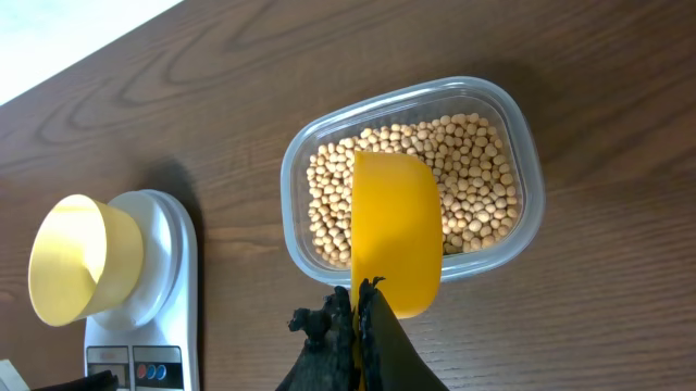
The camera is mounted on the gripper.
Relative to the camera, pixel x=120, y=229 sits at a depth of 12.7 in.
The distance separating pixel x=607, y=201 and pixel x=352, y=364 is roughly 9.4 in.
Looking at pixel x=600, y=295 and pixel x=404, y=306, the one further back is pixel x=600, y=295.
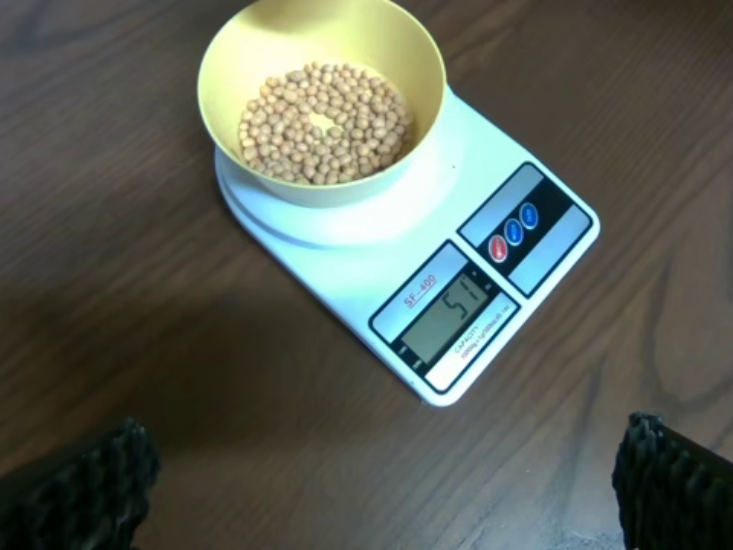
Relative to the camera, pixel x=406, y=524 sits at a depth of 9.5 in.
The distance separating pixel x=228, y=116 and pixel x=356, y=107 is roughly 2.7 in.
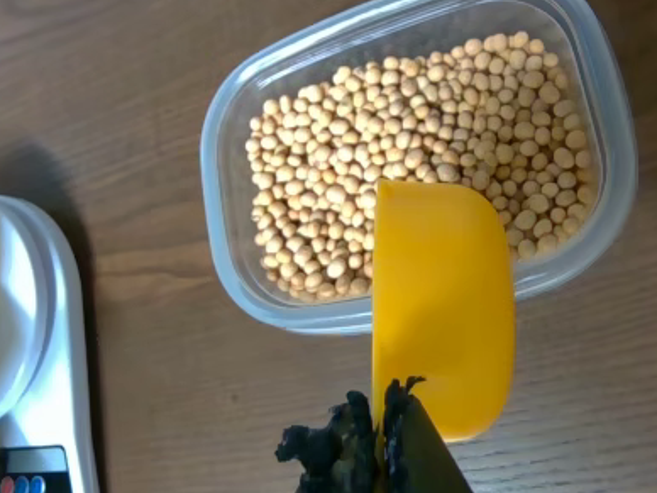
Relative to the camera, pixel x=90, y=449 sits at a depth of 13.0 in.
The distance separating pixel x=430, y=165 and pixel x=182, y=248 is roughly 6.8 in.
